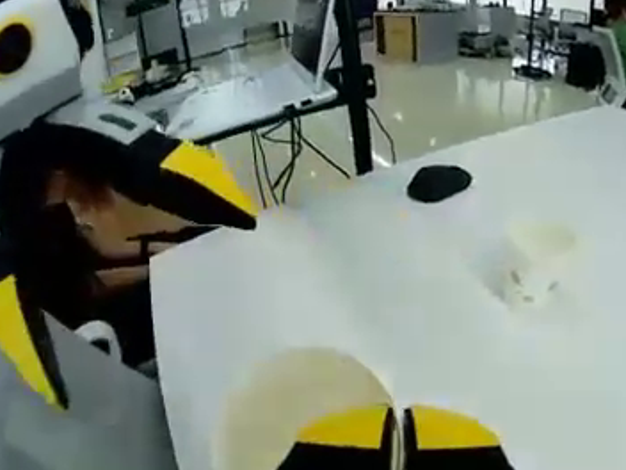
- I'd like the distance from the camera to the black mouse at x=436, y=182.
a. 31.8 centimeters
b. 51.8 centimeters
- b. 51.8 centimeters
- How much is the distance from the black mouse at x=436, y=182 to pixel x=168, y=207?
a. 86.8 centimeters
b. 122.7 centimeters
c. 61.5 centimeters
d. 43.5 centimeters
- d. 43.5 centimeters
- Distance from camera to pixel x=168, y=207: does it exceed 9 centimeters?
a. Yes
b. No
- a. Yes
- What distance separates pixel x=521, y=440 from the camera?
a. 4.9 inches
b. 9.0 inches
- b. 9.0 inches
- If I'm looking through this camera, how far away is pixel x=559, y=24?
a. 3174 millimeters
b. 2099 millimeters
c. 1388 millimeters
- a. 3174 millimeters
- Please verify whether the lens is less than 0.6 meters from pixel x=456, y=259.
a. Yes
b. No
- a. Yes
